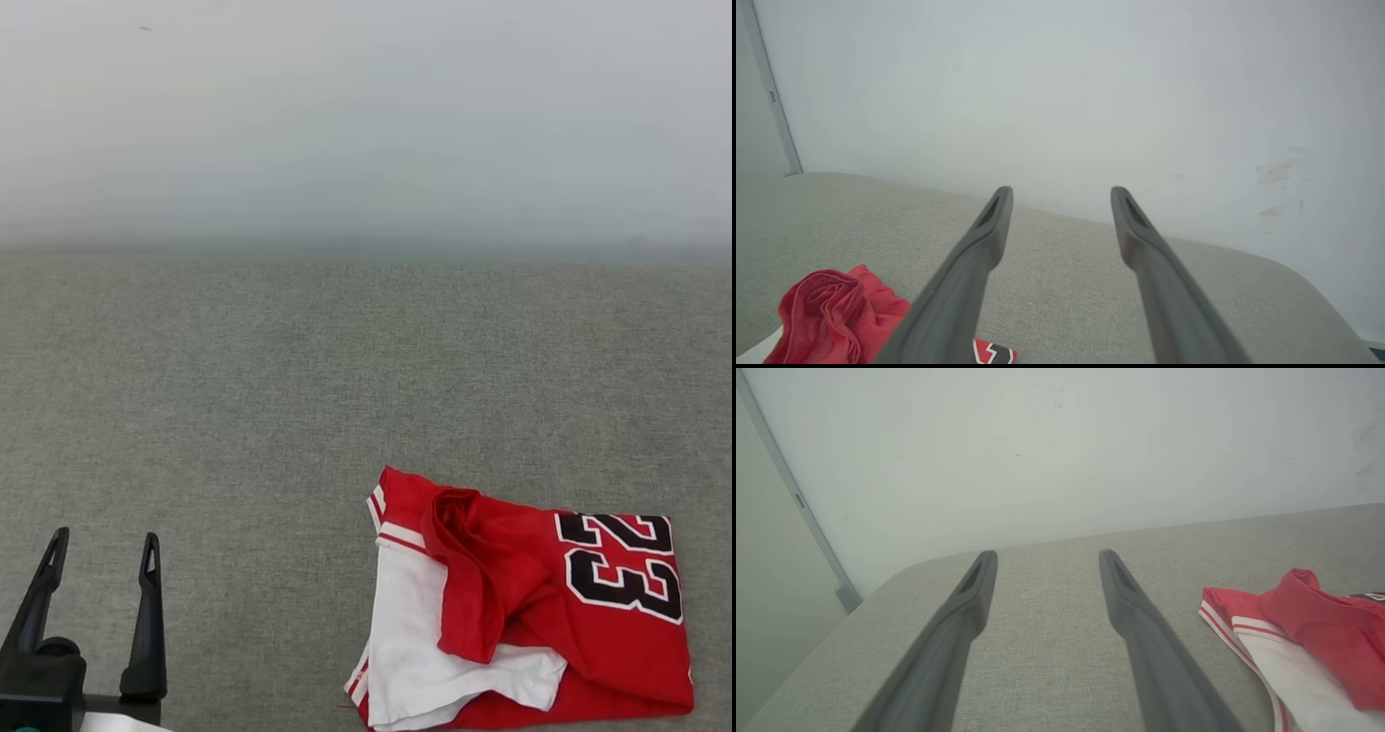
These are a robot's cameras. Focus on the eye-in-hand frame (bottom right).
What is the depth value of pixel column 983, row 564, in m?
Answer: 0.095 metres
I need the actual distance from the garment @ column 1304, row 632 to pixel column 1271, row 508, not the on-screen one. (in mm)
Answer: 606 millimetres
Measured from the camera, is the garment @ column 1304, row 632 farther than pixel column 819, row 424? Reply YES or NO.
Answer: NO
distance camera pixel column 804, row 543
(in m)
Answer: 0.677 metres
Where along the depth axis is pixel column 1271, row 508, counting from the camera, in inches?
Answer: 26.0 inches
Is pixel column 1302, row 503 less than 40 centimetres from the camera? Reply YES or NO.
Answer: NO
